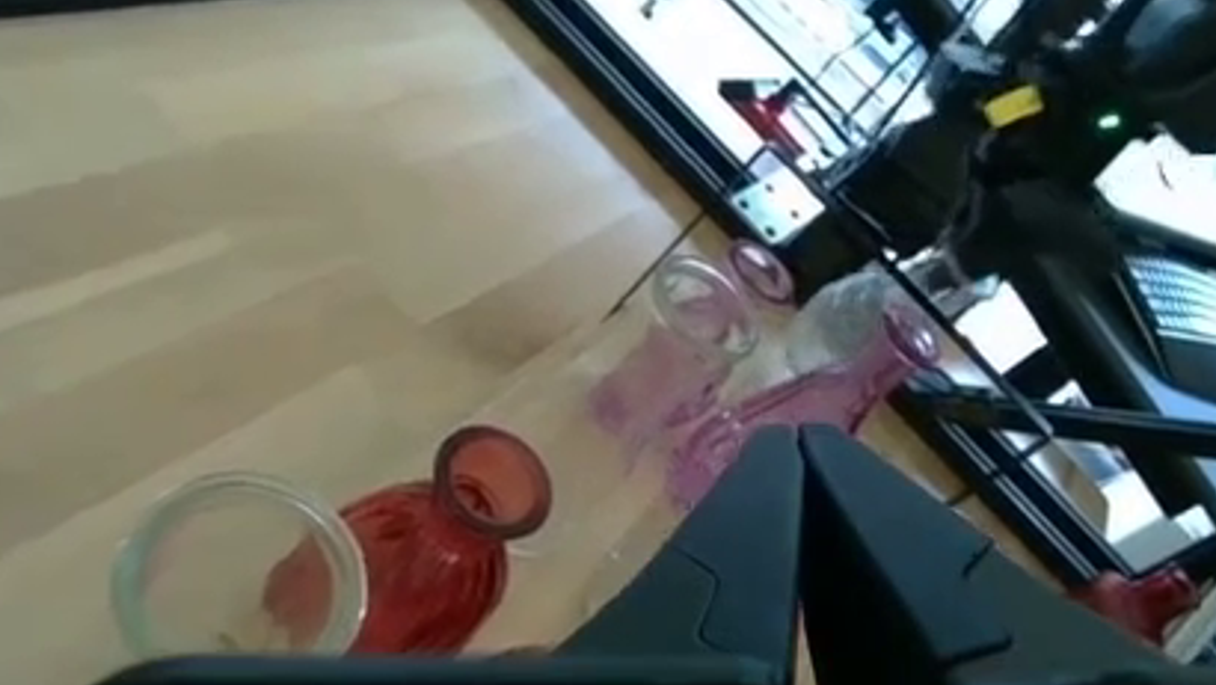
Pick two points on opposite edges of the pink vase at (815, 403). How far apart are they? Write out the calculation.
Real span ≈ 15.6 cm
Edges: (667, 493), (932, 334)
Span in the image = √((932 - 667)² + (493 - 334)²) = 309 px
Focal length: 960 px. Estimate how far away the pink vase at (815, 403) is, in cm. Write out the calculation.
Depth = focal length × real span / span in the image = 960 × 15.6 / 309 = 48.5 cm
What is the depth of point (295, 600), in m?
0.217
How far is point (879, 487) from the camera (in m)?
0.087
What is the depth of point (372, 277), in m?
0.507
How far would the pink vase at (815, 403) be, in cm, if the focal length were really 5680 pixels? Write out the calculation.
Depth = focal length × real span / span in the image = 5680 × 15.6 / 309 = 286.8 cm
